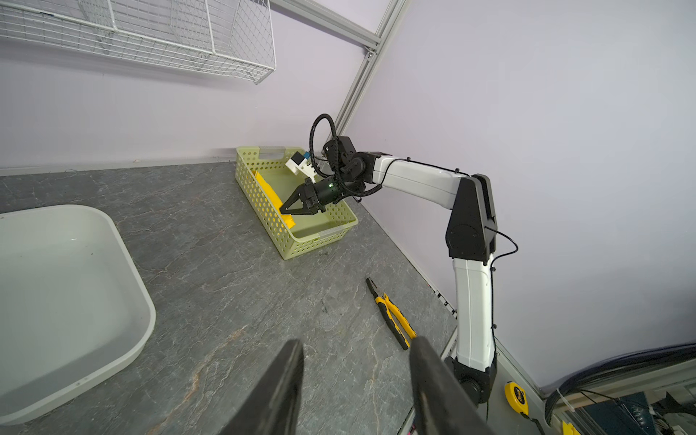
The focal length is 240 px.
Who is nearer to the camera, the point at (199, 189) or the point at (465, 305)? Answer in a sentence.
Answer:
The point at (465, 305) is closest.
